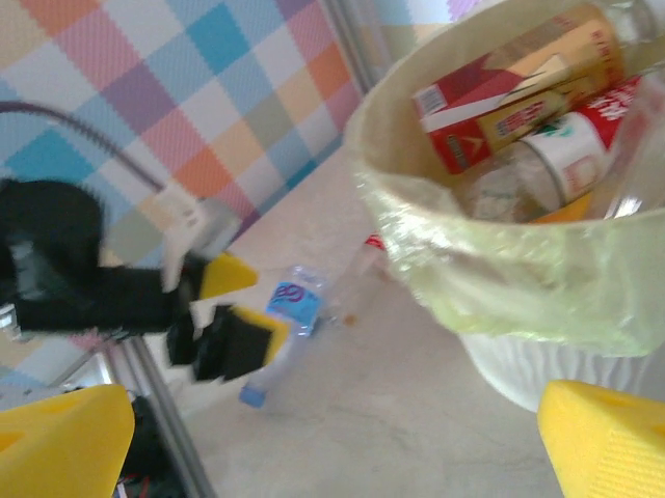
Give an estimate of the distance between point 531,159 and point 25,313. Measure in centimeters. 37.4 centimeters
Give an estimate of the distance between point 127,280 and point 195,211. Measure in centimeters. 7.5 centimeters
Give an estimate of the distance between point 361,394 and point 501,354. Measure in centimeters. 21.9 centimeters
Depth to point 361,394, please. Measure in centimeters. 48.8 centimeters
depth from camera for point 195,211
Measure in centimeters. 31.8 centimeters
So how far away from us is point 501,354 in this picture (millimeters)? 313 millimeters
